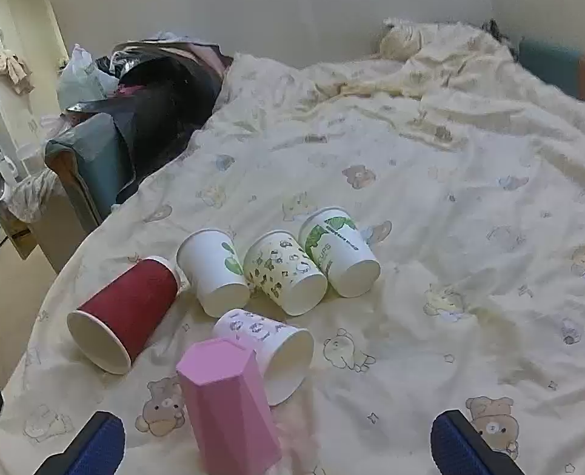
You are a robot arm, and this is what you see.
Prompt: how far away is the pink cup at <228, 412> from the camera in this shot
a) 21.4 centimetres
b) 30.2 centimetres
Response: a)

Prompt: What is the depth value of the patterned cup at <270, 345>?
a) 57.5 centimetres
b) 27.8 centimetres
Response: b)

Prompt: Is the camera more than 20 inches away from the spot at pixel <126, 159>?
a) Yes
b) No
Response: a)

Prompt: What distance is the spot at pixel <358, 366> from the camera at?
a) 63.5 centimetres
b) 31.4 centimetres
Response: b)

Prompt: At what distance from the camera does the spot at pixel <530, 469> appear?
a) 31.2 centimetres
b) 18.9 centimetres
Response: b)

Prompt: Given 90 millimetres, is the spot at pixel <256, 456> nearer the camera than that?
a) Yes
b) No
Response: b)

